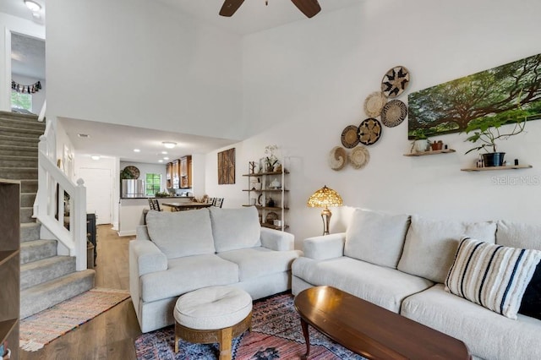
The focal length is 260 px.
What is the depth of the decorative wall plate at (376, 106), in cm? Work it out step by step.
Edges: (375, 91), (375, 118)
Real span ~ 31.7 cm
Span in pixels = 118 - 91 = 27 px
Depth = focal length * real span / span in pixels = 260 * 31.7 / 27 = 305.3 cm
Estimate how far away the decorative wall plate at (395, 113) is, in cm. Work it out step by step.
Edges: (394, 99), (394, 127)
Real span ~ 31.5 cm
Span in pixels = 127 - 99 = 28 px
Depth = focal length * real span / span in pixels = 260 * 31.5 / 28 = 292.5 cm
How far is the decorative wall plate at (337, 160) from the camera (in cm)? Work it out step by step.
Edges: (338, 146), (338, 170)
Real span ~ 33.4 cm
Span in pixels = 170 - 146 = 24 px
Depth = focal length * real span / span in pixels = 260 * 33.4 / 24 = 361.8 cm
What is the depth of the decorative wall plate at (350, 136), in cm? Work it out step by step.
Edges: (349, 125), (349, 148)
Real span ~ 30.8 cm
Span in pixels = 148 - 125 = 23 px
Depth = focal length * real span / span in pixels = 260 * 30.8 / 23 = 348.2 cm
